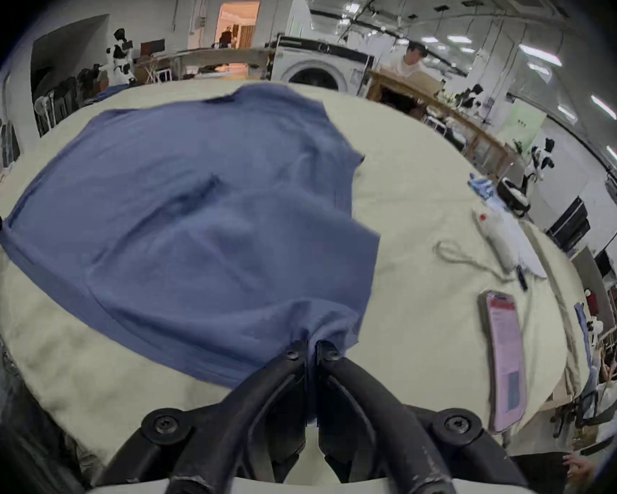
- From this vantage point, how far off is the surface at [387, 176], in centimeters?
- 28.1 centimeters
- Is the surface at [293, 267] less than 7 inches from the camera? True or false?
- true
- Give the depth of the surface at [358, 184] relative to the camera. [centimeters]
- 24.4 centimeters
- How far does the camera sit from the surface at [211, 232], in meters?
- 0.135 meters
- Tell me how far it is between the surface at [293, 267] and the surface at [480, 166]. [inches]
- 187.5 inches
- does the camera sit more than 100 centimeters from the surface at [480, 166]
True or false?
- true
